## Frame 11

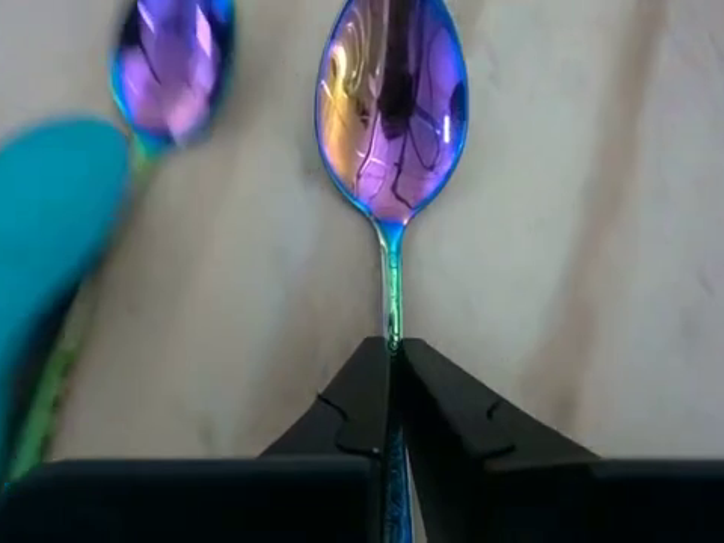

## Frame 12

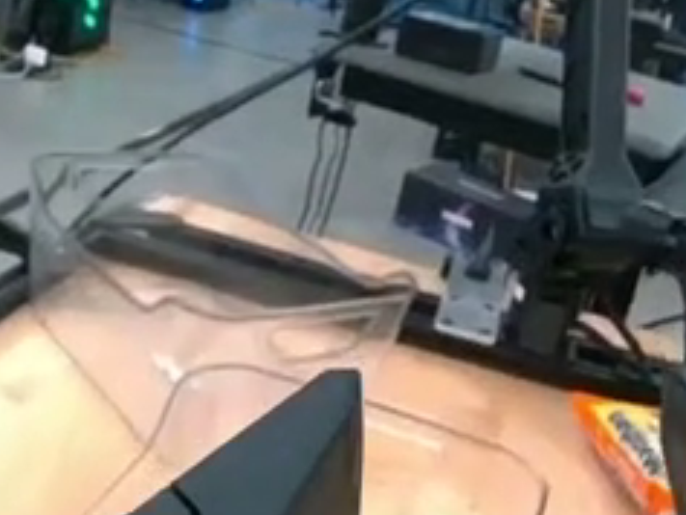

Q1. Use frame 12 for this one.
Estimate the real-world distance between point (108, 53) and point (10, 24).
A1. 61.3 centimetres

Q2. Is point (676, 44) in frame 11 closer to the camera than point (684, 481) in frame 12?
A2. no

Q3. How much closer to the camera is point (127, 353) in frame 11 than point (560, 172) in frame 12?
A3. 61.1 centimetres

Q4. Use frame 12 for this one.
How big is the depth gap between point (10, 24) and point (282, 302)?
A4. 373.4 centimetres

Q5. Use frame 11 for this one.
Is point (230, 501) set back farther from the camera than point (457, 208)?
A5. no

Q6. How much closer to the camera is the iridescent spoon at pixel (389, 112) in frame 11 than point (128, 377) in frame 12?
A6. 45.7 centimetres

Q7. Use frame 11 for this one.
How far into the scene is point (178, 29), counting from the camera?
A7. 10.3 centimetres

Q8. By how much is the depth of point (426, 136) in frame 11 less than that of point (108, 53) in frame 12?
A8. 490.1 centimetres

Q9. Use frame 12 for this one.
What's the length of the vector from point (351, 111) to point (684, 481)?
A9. 115.0 centimetres

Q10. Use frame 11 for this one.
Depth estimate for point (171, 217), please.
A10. 10.1 centimetres

